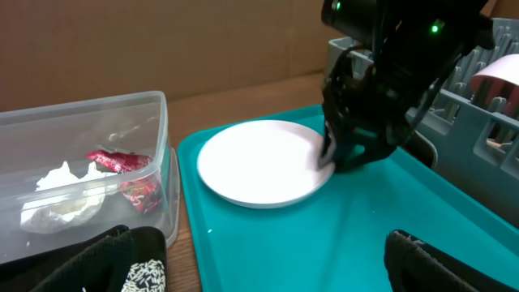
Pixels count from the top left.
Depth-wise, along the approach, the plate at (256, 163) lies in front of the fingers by 26.0 centimetres.
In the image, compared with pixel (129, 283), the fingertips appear higher.
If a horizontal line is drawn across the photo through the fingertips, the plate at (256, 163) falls above it.
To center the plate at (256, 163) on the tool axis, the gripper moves 0.5 centimetres to the left and 11.6 centimetres down.
